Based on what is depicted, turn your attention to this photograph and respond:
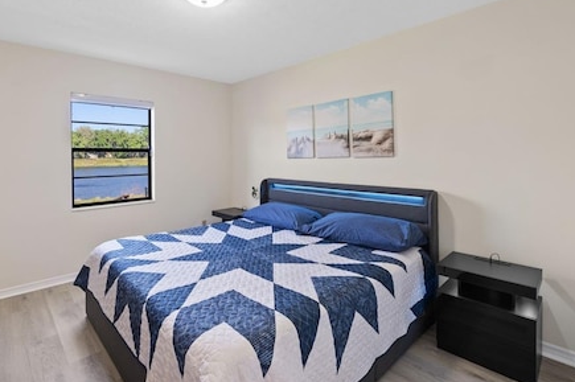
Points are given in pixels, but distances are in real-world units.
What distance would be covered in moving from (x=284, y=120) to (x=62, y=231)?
9.11 ft

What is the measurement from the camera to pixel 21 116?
279 cm

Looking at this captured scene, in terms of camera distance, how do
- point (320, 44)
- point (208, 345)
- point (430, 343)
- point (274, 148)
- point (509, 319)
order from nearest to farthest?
1. point (208, 345)
2. point (509, 319)
3. point (430, 343)
4. point (320, 44)
5. point (274, 148)

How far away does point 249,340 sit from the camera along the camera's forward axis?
1339mm

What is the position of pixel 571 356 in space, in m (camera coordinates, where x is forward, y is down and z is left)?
(2.36, 1.03, -1.78)

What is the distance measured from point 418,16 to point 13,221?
4082 millimetres

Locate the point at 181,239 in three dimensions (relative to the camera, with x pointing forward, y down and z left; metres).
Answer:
(2.70, 0.41, 0.92)

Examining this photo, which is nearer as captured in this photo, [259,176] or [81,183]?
[81,183]

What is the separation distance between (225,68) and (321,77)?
1.22 meters

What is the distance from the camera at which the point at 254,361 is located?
1.30m

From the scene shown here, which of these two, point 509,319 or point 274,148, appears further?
point 274,148

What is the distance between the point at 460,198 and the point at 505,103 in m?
0.77

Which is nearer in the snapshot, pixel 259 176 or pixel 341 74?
pixel 341 74

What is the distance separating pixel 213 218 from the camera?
466 centimetres

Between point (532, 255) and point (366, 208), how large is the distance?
3.91 feet

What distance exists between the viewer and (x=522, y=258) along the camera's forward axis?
2.47 m

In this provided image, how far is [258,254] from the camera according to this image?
2.39m

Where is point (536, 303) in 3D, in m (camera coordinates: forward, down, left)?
(2.27, 0.68, -1.54)

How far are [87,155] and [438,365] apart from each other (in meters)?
3.70

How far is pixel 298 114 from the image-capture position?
3724 millimetres

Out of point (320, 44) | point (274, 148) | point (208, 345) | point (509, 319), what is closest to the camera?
point (208, 345)

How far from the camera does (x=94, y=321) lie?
2.37 m

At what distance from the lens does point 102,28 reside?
2464mm
